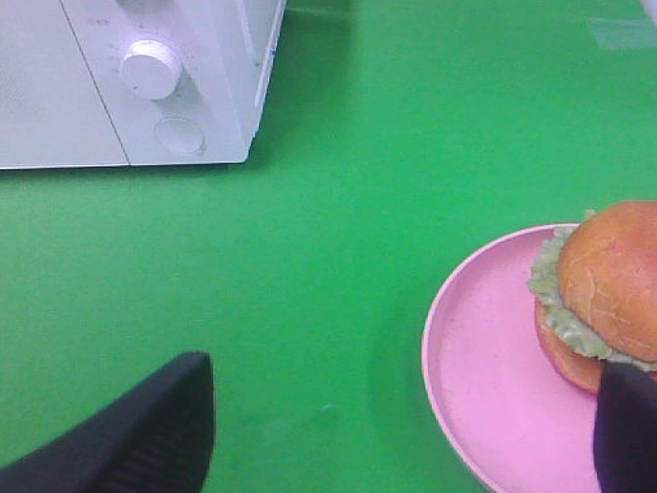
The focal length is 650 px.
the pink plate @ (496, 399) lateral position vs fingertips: right: 5 cm
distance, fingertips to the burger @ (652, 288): 23 cm
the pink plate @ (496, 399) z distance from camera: 38 cm
